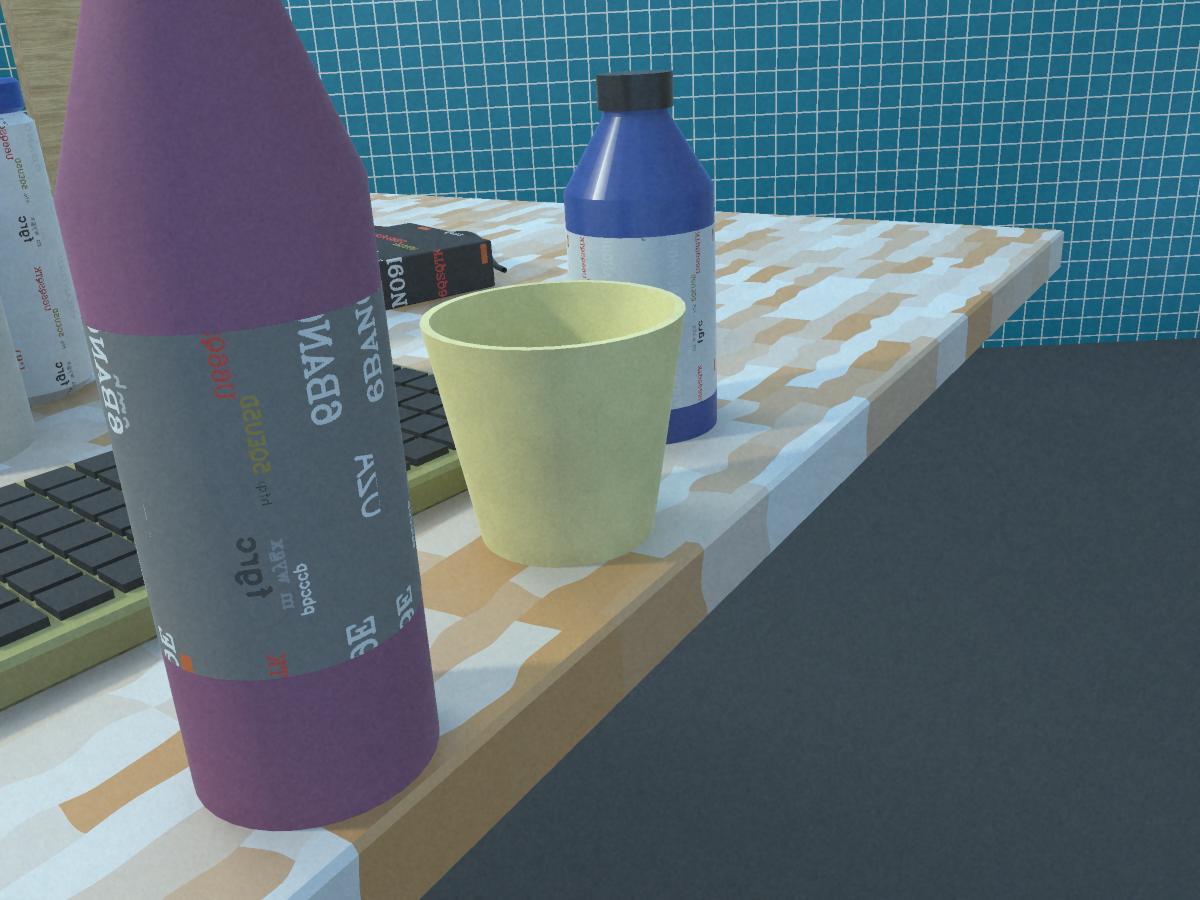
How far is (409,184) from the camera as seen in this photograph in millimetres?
2671

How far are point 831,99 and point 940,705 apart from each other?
1669 mm

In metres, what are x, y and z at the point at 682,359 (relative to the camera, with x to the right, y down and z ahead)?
(0.033, -0.036, 0.432)

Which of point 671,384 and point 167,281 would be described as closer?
point 167,281

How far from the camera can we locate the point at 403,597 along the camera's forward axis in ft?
0.79

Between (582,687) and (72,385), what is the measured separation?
1.199 ft

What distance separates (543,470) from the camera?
1.080 feet

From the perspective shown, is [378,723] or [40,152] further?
[40,152]

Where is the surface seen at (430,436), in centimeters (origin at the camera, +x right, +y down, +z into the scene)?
(-6.6, -0.5, 41.8)

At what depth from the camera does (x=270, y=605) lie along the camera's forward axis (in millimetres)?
219

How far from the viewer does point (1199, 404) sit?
7.723 feet

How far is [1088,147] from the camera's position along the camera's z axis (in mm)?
2617

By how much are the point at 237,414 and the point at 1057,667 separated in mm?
1476

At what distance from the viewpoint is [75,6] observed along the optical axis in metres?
2.40

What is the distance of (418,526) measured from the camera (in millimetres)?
383

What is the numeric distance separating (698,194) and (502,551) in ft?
0.53

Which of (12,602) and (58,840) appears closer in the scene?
(58,840)
